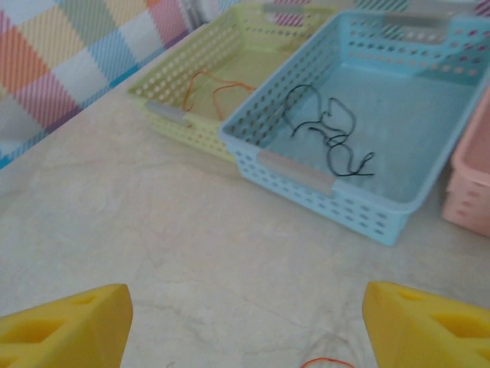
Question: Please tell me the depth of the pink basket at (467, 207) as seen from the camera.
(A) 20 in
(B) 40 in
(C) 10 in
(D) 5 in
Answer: C

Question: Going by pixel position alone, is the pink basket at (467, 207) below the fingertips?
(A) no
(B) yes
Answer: A

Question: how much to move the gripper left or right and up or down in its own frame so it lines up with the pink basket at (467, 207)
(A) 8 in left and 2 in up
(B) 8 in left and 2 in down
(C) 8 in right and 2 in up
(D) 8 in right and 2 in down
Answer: D

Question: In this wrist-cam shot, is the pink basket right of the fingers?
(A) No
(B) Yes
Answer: B

